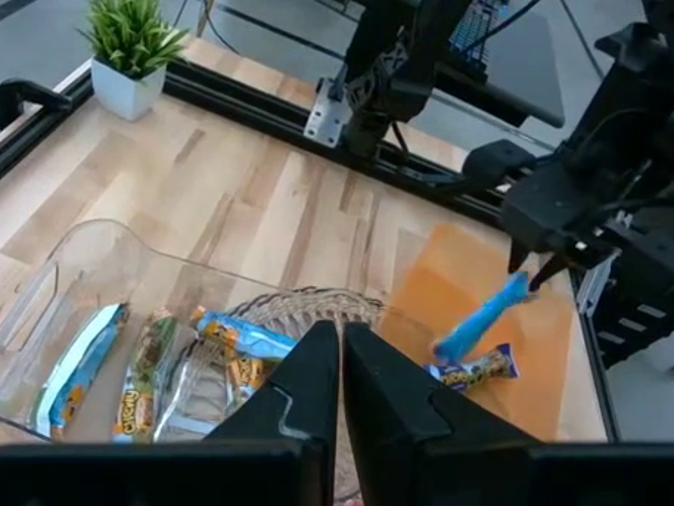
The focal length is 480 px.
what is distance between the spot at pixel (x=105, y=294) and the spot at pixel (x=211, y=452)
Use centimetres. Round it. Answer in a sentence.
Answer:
They're about 46 centimeters apart.
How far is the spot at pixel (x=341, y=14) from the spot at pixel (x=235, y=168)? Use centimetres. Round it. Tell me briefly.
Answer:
Somewhere around 274 centimeters.
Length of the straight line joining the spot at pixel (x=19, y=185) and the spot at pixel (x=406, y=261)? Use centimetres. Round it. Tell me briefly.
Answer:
Around 45 centimeters.
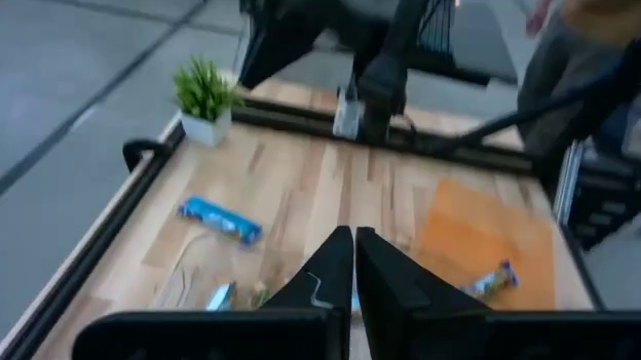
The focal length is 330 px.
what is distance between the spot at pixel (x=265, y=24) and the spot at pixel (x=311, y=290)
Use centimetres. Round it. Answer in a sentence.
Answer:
They're about 27 centimeters apart.
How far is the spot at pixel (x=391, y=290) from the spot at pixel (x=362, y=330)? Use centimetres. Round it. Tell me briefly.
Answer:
Somewhere around 40 centimeters.
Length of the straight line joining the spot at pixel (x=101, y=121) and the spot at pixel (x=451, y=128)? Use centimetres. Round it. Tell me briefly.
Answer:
Around 187 centimeters.
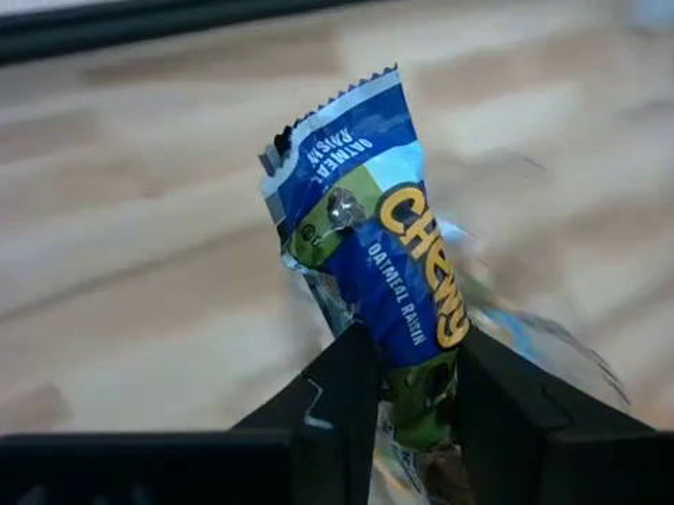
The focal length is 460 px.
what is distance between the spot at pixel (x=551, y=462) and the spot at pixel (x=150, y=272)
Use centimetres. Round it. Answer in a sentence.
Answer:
They're about 28 centimeters apart.
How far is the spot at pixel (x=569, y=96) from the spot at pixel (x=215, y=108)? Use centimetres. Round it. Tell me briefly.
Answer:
Somewhere around 31 centimeters.
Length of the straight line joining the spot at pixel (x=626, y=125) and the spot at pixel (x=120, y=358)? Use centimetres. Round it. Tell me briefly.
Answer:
Around 47 centimeters.
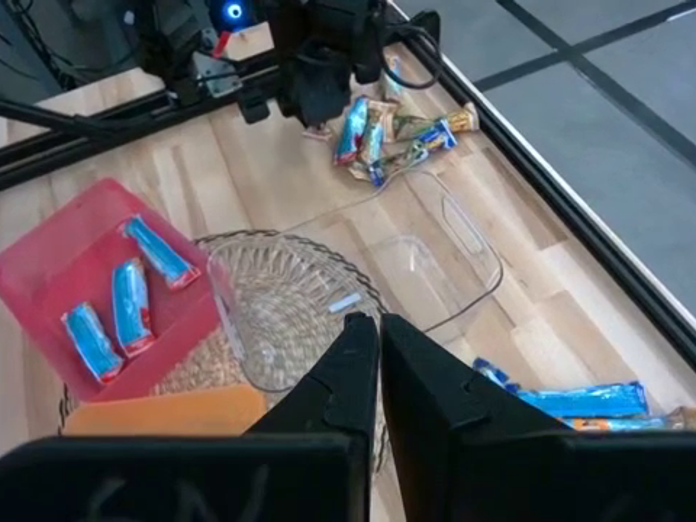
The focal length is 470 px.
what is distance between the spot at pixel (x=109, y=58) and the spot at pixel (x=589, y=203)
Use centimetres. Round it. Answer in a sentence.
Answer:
They're about 205 centimeters apart.
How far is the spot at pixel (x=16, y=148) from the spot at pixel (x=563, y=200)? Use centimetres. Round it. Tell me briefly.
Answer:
Somewhere around 80 centimeters.
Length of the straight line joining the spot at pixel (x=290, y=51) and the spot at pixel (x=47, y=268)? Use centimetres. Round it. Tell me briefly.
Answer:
Around 41 centimeters.
